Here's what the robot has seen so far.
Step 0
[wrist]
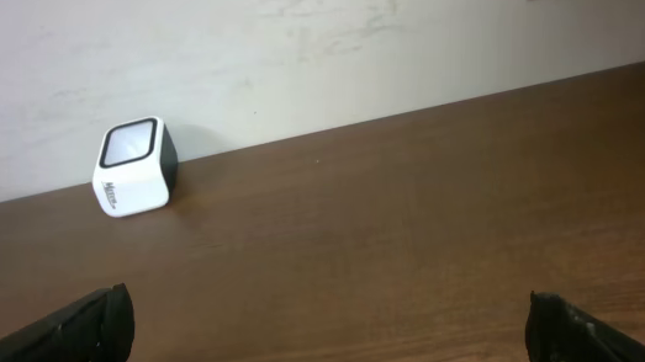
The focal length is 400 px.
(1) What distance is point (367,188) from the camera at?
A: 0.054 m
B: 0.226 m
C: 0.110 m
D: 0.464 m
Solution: D
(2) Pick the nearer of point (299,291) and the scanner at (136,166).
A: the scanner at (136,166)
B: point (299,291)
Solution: B
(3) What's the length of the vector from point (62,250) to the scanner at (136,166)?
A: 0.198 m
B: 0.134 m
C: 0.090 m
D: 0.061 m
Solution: B
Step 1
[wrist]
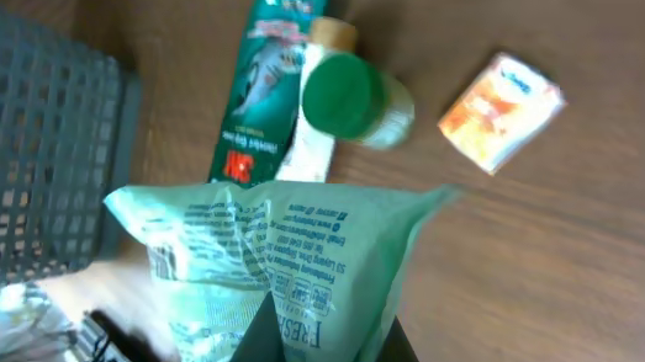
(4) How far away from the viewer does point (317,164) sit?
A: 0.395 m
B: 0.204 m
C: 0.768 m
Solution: A
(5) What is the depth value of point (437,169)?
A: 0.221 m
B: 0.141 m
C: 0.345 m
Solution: C
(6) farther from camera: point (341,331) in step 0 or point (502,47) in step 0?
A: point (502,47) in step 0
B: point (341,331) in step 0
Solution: A
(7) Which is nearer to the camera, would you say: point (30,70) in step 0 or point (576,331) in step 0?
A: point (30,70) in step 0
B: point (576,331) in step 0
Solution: B
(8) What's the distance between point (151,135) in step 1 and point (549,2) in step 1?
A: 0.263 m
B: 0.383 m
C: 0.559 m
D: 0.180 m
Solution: C
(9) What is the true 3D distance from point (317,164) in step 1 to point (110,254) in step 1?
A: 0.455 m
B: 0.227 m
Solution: A
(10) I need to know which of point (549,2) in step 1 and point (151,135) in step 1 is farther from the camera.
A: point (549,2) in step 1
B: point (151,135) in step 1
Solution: B
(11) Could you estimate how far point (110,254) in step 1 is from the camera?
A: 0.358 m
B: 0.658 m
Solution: B
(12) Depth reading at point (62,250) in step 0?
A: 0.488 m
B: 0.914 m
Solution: A
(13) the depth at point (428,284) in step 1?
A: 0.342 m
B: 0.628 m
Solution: A
